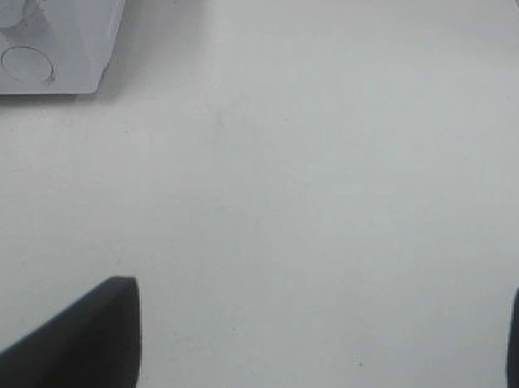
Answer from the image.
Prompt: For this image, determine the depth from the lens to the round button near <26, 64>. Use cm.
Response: Roughly 48.2 cm

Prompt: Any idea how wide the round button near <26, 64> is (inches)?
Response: Roughly 1.4 in

